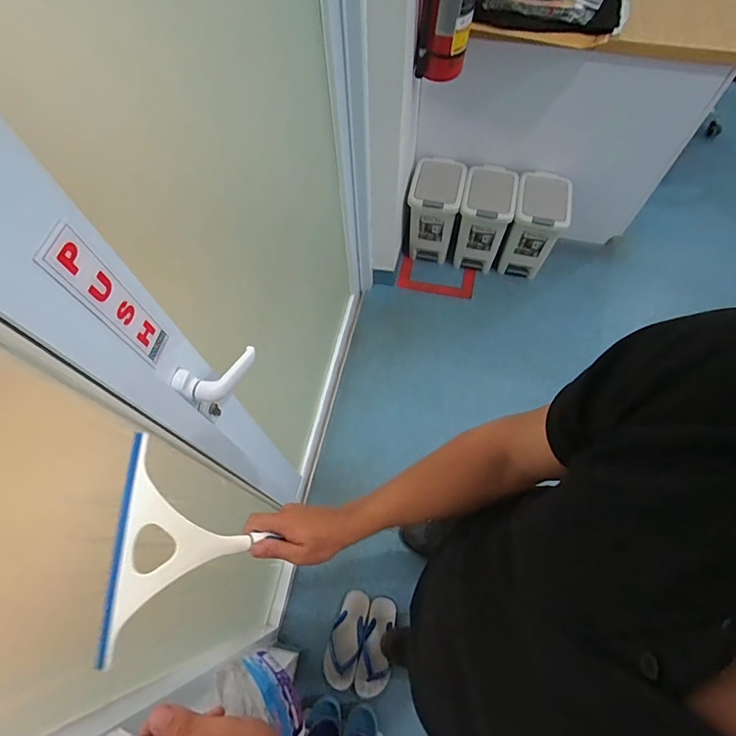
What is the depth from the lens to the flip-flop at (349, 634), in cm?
127.8
